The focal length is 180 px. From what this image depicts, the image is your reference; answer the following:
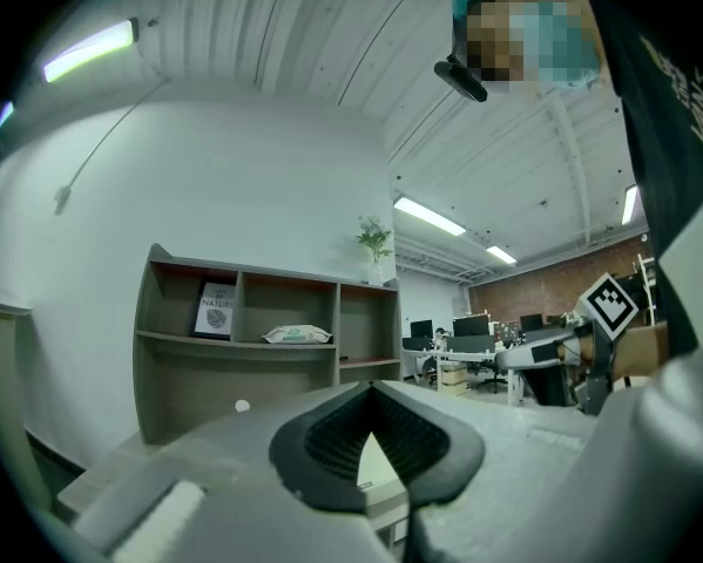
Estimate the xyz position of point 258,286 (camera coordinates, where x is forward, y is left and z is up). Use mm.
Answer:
(605, 336, -17)

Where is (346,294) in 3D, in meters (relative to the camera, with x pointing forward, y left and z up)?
(0.732, 0.020, -0.056)

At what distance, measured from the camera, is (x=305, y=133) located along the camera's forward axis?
920 millimetres

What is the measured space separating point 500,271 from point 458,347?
353.4 centimetres

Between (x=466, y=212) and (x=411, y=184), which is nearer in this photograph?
(x=411, y=184)

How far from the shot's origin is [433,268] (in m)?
4.19

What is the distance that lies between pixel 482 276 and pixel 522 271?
1180 mm

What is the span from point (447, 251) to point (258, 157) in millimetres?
3724

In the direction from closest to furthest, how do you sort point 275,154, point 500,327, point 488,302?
1. point 275,154
2. point 500,327
3. point 488,302

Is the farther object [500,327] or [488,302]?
[488,302]

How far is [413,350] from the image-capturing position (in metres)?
3.09

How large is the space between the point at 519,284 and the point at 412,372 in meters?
3.81

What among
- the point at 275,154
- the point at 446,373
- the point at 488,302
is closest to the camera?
the point at 275,154

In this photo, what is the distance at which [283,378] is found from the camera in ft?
1.80

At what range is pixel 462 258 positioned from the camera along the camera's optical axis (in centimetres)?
372.5

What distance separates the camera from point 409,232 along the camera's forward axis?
2.96 m

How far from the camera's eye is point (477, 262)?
387.9 cm

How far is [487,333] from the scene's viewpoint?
6.314 feet

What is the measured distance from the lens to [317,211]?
791 mm

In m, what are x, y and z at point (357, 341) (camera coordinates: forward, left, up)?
(0.694, -0.022, -0.247)

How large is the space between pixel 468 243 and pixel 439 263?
99.7cm

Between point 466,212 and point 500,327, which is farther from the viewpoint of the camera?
point 466,212

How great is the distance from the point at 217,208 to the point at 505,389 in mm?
3915
